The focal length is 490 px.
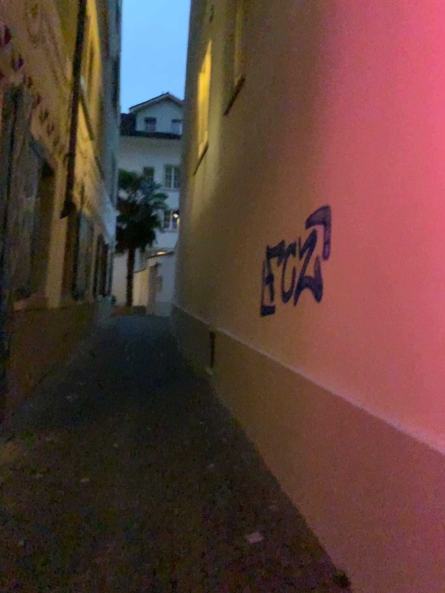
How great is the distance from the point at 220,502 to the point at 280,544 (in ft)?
1.82

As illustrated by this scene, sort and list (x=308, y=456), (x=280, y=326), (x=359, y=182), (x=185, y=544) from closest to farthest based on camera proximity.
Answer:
(x=359, y=182)
(x=185, y=544)
(x=308, y=456)
(x=280, y=326)

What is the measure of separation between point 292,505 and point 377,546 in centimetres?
101

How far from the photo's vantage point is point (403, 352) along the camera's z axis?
6.18 ft

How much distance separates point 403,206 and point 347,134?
2.51ft

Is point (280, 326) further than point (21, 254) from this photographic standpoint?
No

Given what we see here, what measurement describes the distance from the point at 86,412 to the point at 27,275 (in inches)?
55.4

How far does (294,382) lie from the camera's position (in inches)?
119

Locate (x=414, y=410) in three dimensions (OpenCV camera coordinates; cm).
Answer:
(70, 44, 179)

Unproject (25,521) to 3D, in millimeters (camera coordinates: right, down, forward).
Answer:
(-1059, 1249, 2650)

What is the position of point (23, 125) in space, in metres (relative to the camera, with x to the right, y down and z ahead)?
(-1.54, -1.28, 3.82)

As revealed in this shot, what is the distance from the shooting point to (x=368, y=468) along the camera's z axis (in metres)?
2.06

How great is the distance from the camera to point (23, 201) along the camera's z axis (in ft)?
12.9

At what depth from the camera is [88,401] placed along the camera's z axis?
4996mm

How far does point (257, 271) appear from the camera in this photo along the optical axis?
420 cm

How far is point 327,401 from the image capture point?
2535 mm

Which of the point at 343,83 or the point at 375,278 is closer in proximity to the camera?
the point at 375,278

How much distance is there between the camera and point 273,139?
12.8 ft

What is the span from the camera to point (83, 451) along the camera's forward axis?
12.4 feet

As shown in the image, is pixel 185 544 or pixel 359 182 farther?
pixel 185 544

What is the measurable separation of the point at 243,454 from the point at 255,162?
2.53 m

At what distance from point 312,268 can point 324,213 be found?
13.3 inches

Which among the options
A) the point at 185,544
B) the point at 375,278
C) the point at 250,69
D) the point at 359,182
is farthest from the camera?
the point at 250,69
